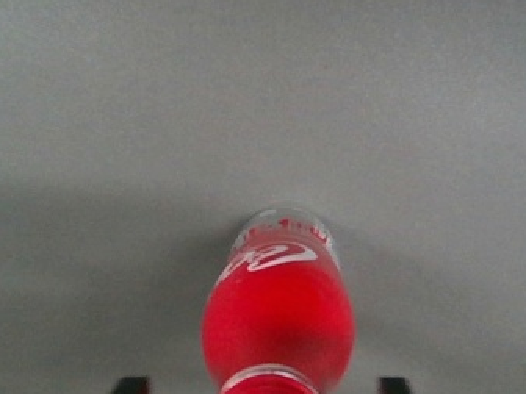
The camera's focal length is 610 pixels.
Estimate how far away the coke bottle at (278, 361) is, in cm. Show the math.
Real span ≈ 4.3 cm
Opposite edges: (205, 361), (348, 361)
Apparent span = 348 − 205 = 143 px
Distance from the camera = focal length × real span / apparent span = 610 × 4.3 / 143 = 18.3 cm
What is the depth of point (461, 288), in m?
0.31
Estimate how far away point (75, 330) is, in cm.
30.9
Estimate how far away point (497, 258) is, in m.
0.30
